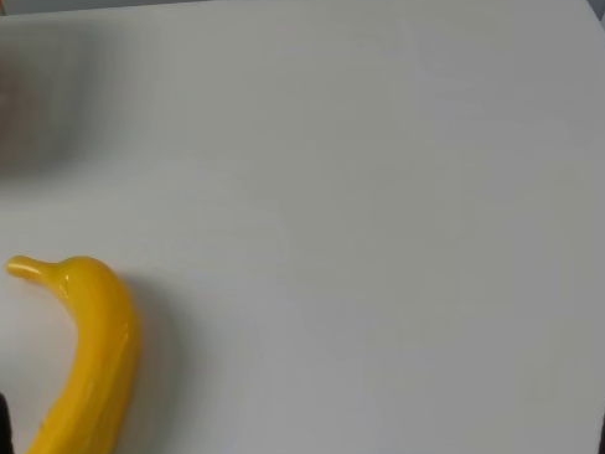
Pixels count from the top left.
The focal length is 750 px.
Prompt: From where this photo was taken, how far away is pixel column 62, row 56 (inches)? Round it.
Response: 23 in

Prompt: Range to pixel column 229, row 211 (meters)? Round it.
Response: 0.49 m

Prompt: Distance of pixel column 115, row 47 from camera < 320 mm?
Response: nope

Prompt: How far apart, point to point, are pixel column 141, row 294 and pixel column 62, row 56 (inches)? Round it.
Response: 10 in

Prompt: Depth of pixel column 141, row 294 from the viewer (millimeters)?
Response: 445 mm

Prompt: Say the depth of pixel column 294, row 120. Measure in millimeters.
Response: 543 mm

